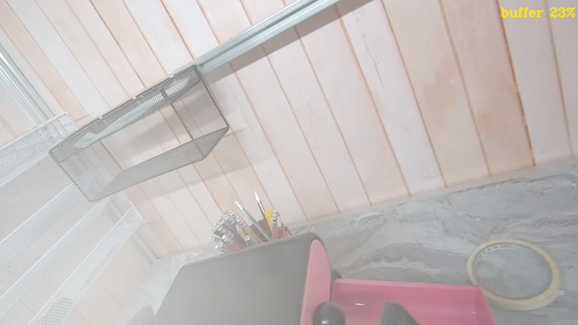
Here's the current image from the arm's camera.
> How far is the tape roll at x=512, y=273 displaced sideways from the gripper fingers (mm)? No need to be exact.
301 mm to the right.
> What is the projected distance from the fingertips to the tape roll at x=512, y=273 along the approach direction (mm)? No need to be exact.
232 mm.
